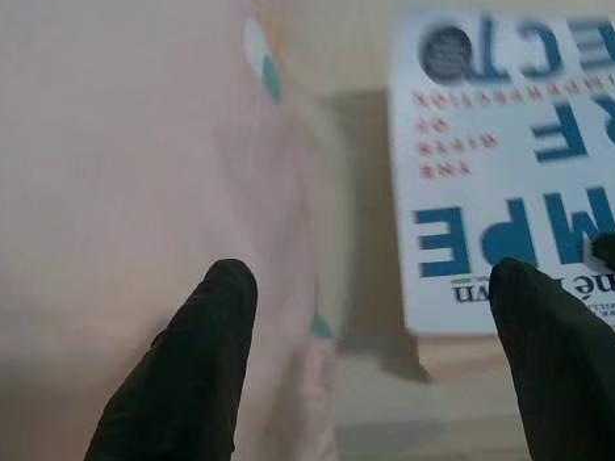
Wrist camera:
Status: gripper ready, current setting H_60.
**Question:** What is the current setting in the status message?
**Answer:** The current setting is H_60.

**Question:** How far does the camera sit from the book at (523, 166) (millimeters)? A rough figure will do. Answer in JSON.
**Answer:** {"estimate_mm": 274}

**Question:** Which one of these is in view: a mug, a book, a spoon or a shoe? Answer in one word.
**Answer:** Book

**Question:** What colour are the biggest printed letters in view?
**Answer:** They are blue.

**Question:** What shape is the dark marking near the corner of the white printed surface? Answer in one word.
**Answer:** Round

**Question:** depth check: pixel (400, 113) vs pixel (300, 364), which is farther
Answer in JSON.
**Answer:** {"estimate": "pixel (400, 113)"}

